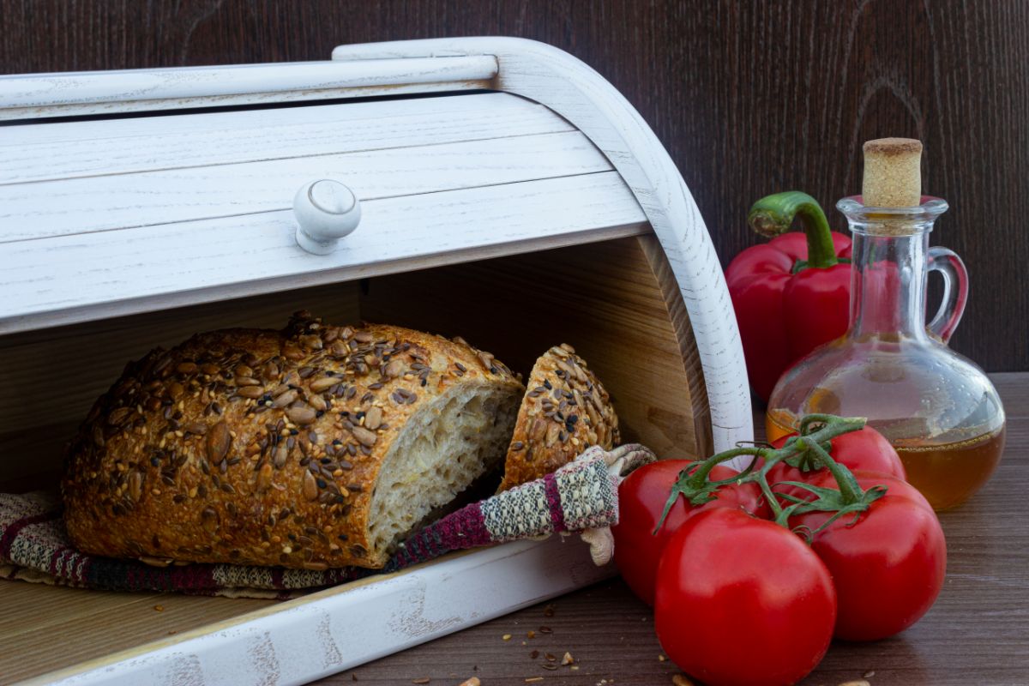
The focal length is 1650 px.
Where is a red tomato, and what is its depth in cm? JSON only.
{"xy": [880, 560], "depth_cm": 63.4}
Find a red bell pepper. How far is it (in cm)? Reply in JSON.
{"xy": [789, 287], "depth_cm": 92.5}
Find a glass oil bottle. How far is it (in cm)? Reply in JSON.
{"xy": [901, 343], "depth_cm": 76.0}
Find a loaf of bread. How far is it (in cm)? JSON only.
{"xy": [288, 444], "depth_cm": 67.9}
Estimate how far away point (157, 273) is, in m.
0.620
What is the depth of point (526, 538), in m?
0.674
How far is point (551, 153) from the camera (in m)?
0.731
